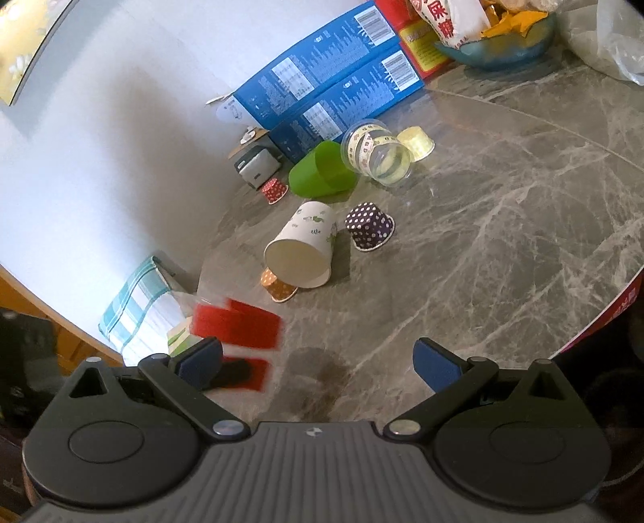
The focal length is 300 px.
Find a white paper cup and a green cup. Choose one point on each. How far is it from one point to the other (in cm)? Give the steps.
White paper cup: pixel (298, 256), depth ≈ 29.6 cm
Green cup: pixel (320, 173), depth ≈ 37.4 cm
Gap across the image ≈ 11.3 cm
Depth gap = 37.4 − 29.6 = 7.8 cm
Straight-line distance = √(gap across the image² + depth gap²) = √(11.3² + 7.8²) = 13.7 cm
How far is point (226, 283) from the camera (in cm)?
48.1
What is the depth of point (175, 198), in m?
0.80
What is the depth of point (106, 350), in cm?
112.0
